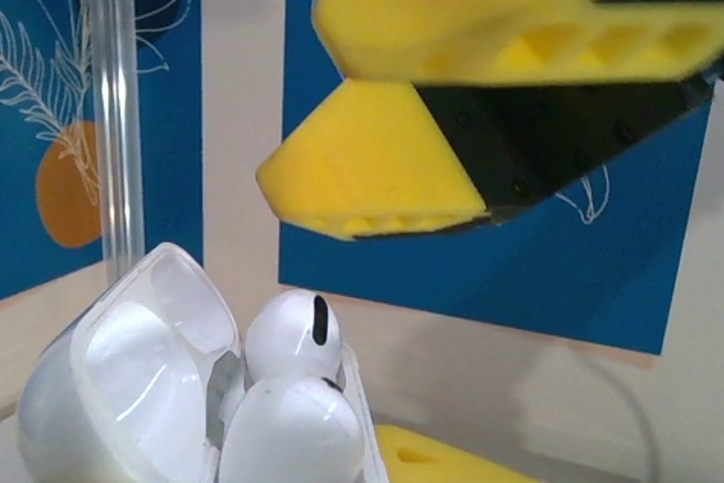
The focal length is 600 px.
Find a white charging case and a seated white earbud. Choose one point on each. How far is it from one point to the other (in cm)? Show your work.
White charging case: at (130, 396), depth ≈ 5.8 cm
Seated white earbud: at (293, 450), depth ≈ 5.9 cm
Difference across the image ≈ 1.7 cm
Depth difference = 5.9 − 5.8 = 0.1 cm
Distance = √(difference across the image² + depth difference²) = √(1.7² + 0.1²) = 1.7 cm
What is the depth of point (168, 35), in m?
0.743
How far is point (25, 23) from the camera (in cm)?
65.8
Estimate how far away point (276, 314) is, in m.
0.092
